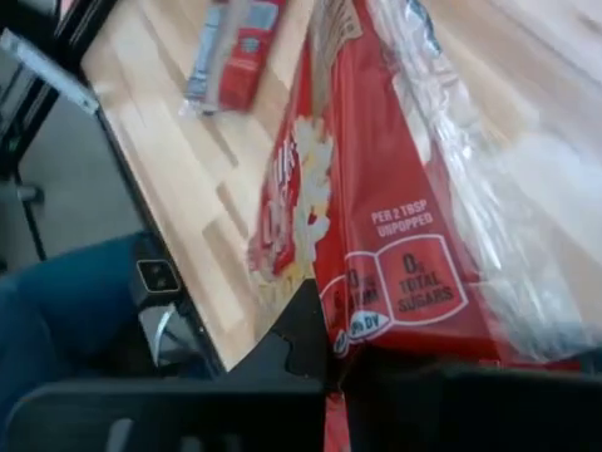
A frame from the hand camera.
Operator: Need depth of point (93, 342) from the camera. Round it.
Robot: About 78 cm
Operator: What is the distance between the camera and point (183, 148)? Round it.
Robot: About 49 cm
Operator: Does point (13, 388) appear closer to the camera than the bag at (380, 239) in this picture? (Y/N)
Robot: N
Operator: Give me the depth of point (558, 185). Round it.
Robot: About 29 cm
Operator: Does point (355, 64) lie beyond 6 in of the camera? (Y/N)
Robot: N
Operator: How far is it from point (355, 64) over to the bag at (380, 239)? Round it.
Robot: About 4 cm
